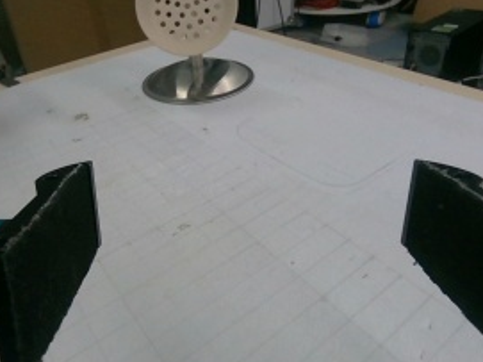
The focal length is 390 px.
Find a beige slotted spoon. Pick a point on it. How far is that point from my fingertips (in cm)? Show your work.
Where the fingertips would meet: at (240, 189), depth: about 11.2 cm
Beige slotted spoon: at (186, 2), depth: about 45.2 cm
Forward = object depth - fingertip depth = 45.2 - 11.2 = 34.0 cm
Right of the fingertips: about -3.7 cm
Down from the fingertips: about -19.9 cm
Straight-line distance = sqrt(forward^2 + right^2 + down^2) = sqrt(34.0^2 + (-3.7)^2 + (-19.9)^2) = 39.6 cm
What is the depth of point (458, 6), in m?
2.199
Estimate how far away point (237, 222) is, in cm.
28.5
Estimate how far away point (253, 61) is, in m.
0.556
